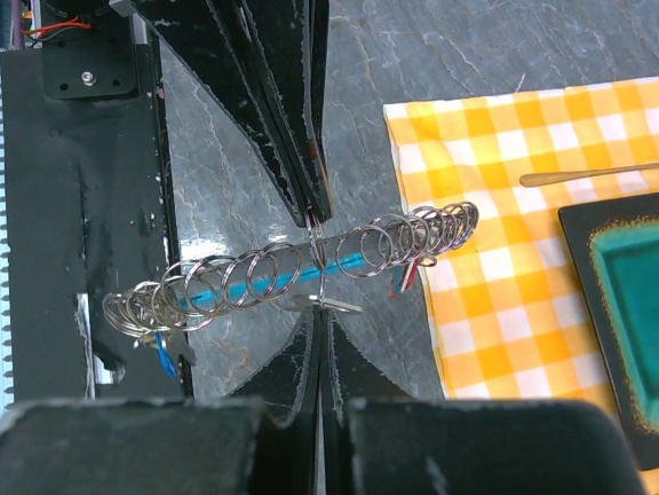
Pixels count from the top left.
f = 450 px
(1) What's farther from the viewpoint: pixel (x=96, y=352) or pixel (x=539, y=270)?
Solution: pixel (x=539, y=270)
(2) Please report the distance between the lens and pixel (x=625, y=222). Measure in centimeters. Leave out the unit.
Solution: 37.8
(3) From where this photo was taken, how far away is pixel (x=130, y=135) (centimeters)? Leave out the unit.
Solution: 36.3
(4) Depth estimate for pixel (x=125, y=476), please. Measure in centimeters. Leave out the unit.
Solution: 3.0
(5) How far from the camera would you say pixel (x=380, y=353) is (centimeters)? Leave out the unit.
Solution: 34.7
